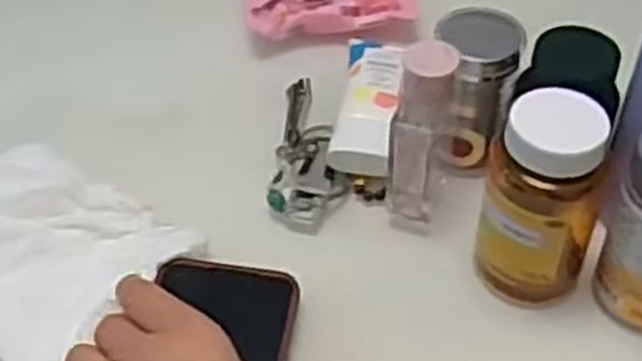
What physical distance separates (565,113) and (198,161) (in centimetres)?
24.8

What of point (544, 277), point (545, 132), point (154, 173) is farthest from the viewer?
point (154, 173)

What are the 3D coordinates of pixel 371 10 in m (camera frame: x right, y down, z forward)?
(0.035, -0.118, 0.643)

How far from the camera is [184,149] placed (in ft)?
1.99

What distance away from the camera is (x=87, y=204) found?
533 millimetres

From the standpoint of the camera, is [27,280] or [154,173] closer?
[27,280]

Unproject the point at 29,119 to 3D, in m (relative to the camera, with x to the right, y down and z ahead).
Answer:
(-0.193, -0.040, 0.603)

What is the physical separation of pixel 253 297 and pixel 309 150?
0.373 ft

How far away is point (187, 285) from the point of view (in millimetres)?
498

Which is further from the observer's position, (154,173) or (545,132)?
(154,173)

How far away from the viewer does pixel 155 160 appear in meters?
0.59

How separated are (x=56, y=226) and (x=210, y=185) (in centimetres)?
9.8

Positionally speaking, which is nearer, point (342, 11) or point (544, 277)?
point (544, 277)

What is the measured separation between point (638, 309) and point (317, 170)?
0.634 ft

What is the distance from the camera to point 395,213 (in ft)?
1.76

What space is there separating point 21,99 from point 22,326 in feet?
0.63

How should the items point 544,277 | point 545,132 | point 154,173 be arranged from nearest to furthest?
point 545,132
point 544,277
point 154,173

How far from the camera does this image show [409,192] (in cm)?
53.0

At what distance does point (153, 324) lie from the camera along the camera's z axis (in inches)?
16.22

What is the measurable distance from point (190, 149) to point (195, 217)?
0.08 metres

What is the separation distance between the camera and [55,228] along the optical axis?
0.52 m

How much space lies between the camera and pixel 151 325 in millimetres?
412

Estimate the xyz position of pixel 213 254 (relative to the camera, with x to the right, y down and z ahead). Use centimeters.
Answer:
(-6.1, 4.2, 52.5)
